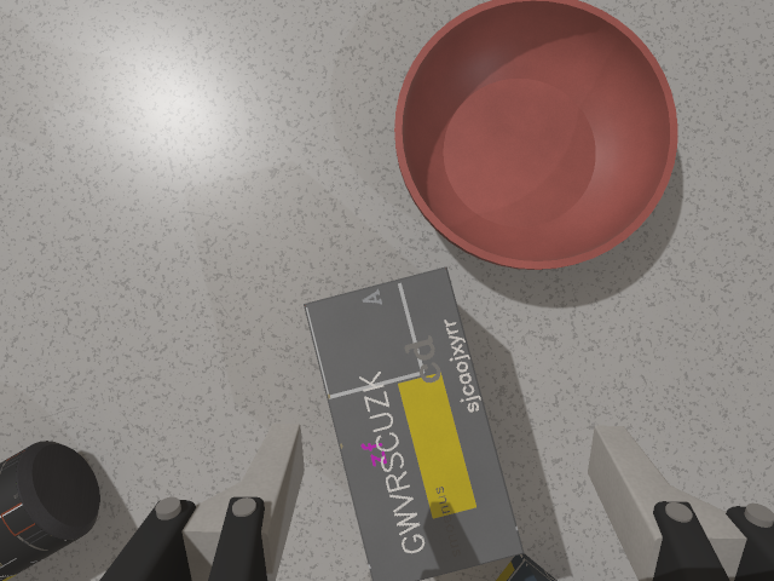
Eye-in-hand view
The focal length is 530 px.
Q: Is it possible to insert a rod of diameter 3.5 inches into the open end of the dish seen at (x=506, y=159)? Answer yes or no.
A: Yes
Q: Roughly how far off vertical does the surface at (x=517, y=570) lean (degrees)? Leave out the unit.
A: 0
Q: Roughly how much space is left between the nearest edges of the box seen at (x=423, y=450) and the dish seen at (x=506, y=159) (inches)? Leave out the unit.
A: 0.7
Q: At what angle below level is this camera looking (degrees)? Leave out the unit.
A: 86
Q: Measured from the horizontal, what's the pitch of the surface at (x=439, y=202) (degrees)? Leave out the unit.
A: 43
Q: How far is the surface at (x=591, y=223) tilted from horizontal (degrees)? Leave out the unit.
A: 43
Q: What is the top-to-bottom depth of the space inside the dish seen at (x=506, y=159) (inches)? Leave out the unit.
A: 1.4
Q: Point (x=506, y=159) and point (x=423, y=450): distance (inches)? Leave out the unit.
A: 6.8
